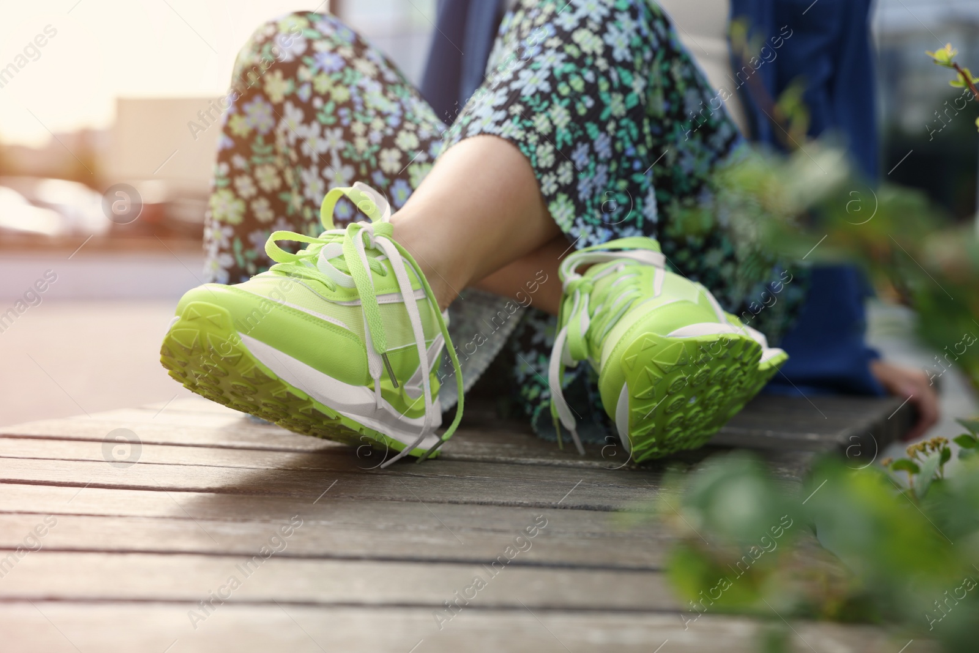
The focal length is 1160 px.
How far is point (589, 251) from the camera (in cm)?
101.9
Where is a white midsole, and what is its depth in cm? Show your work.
Pixel: (342, 396)
Edges: (240, 335), (434, 442)
Apparent span = sqrt((434 - 240)**2 + (442 - 335)**2) = 222 px
Actual span ~ 16.6 cm
Depth = focal length * actual span / apparent span = 1160 * 16.6 / 222 = 86.7 cm
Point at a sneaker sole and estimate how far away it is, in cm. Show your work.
Pixel: (254, 380)
Edges: (167, 331), (434, 456)
Apparent span = sqrt((434 - 167)**2 + (456 - 331)**2) = 295 px
Actual span ~ 21.4 cm
Depth = focal length * actual span / apparent span = 1160 * 21.4 / 295 = 84.1 cm
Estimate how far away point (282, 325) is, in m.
0.841
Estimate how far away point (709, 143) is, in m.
1.189
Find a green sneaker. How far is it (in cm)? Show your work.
Pixel: (324, 339)
Edges: (171, 324), (453, 350)
Apparent span = sqrt((453 - 171)**2 + (350 - 324)**2) = 283 px
Actual span ~ 21.4 cm
Depth = focal length * actual span / apparent span = 1160 * 21.4 / 283 = 87.7 cm
